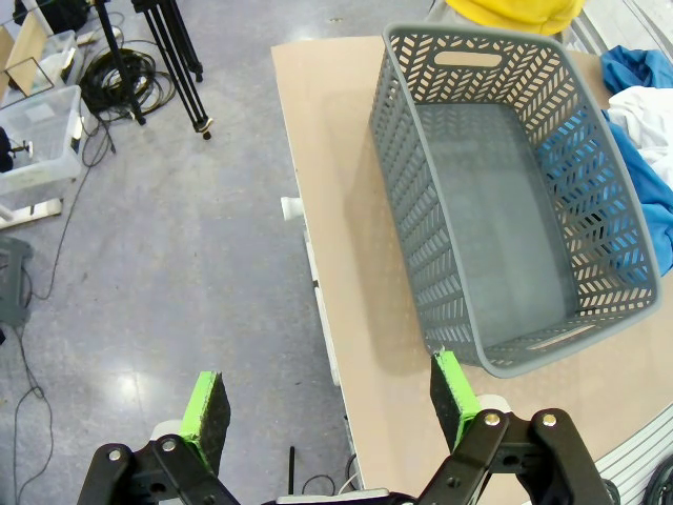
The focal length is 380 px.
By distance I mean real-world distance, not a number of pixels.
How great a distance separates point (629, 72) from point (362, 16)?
1462mm

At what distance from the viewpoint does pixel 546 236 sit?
1.295 ft

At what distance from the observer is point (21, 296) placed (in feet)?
3.640

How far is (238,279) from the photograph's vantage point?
1.225 meters

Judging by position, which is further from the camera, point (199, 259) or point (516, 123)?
point (199, 259)

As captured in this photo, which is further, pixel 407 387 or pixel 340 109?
pixel 340 109

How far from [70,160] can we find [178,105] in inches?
19.14

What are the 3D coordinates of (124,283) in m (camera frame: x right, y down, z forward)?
(-0.731, 0.099, 1.181)

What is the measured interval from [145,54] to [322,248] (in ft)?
5.381

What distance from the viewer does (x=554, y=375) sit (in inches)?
14.26

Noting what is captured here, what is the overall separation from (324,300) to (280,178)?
40.82 inches

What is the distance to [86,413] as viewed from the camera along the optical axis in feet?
3.449

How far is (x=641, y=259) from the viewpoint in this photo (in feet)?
0.922

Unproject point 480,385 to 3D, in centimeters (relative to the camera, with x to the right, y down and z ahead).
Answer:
(14.7, 13.3, 35.3)

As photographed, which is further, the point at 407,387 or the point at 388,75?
the point at 407,387

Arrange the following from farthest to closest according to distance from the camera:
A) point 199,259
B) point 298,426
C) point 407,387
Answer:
point 199,259 → point 298,426 → point 407,387

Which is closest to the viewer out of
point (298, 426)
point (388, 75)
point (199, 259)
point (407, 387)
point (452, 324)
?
point (452, 324)

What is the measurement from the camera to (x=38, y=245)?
3.851 feet

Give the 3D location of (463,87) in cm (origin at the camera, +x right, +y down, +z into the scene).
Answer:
(14.8, -19.3, 39.6)

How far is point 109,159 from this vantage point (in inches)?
50.60

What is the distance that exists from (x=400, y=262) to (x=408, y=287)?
27 mm

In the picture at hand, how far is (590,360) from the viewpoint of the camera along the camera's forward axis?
0.370 m

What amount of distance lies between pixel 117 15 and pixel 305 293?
1796mm
